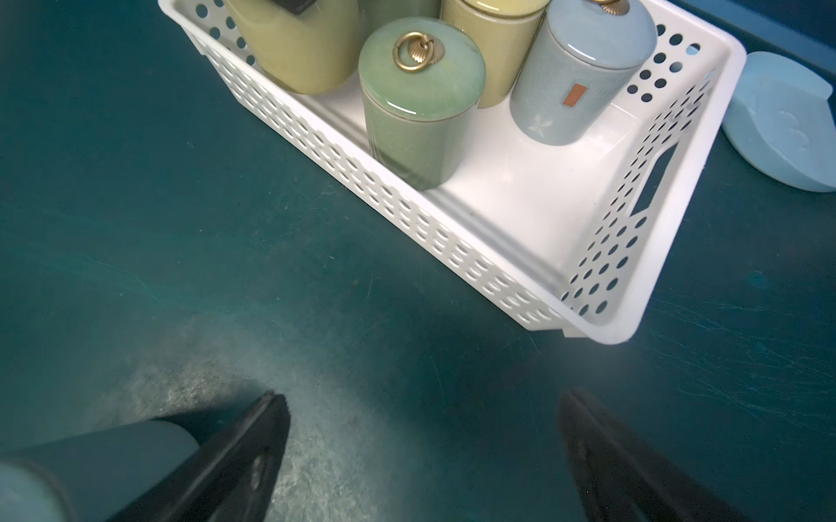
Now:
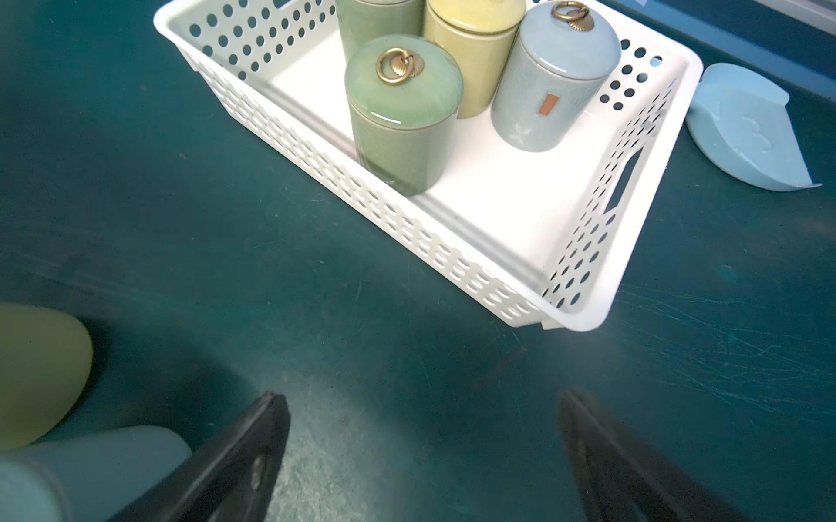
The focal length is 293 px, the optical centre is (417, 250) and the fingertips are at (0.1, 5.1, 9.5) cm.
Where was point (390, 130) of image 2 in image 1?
[406, 121]
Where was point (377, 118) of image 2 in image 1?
[392, 108]
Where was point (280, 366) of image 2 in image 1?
[289, 364]
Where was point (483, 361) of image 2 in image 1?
[497, 365]
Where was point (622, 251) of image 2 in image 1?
[656, 258]
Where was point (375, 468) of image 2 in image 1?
[385, 471]
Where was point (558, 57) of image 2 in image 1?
[588, 43]
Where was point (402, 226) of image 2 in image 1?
[416, 223]
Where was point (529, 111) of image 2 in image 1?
[552, 102]
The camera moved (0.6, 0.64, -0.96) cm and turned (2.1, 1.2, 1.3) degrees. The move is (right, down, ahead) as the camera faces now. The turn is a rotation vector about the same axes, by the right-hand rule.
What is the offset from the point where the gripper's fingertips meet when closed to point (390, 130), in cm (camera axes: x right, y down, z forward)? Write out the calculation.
Match in image 1: (406, 121)
Lens distortion: small
With the camera's turn undone = (406, 121) rotated by (-2.1, -1.2, -1.3) degrees = (397, 134)
Disparity in x = 397 - 390 = 7 px, too small to triangulate
Depth by eye: about 19.2 cm
Right of the camera: about -1.8 cm
Down from the camera: about -7.3 cm
From the fingertips = (right, down, depth) - fingertips = (-1.8, -7.3, 19.2) - (0.1, 5.1, 9.5) = (-1.9, -12.4, 9.7) cm
Would closing now pinch that exact spot? no
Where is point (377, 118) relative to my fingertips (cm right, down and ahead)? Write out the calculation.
Match in image 1: (392, 108)
Lens distortion: small
With the camera's turn undone = (392, 108) rotated by (-2.1, -1.2, -1.3) degrees = (383, 121)
Disparity in x = 383 - 377 = 6 px, too small to triangulate
Depth by eye: about 18.8 cm
Right of the camera: about -2.6 cm
Down from the camera: about -7.9 cm
From the fingertips = (right, down, depth) - fingertips = (-2.6, -7.9, 18.8) - (0.1, 5.1, 9.5) = (-2.7, -13.0, 9.3) cm
Would closing now pinch that exact spot? no
